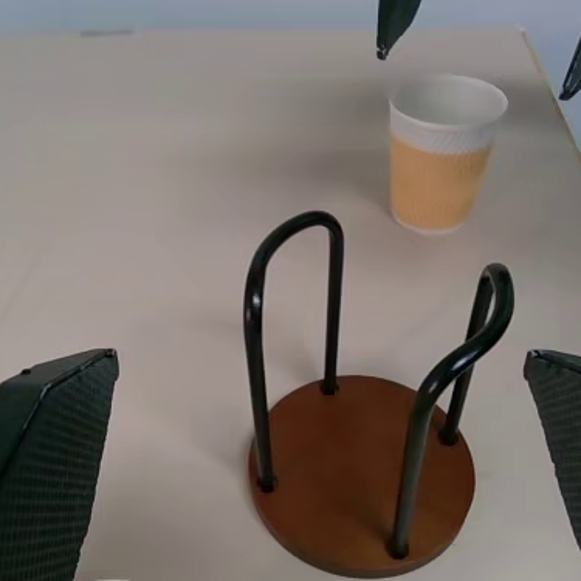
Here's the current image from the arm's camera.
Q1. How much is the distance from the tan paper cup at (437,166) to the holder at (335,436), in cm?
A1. Somewhere around 17.7 centimetres.

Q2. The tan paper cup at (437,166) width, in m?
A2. It's about 0.058 metres across.

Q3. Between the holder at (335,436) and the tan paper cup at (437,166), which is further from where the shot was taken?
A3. I'd go with the tan paper cup.

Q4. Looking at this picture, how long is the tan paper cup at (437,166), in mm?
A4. Roughly 98 millimetres.

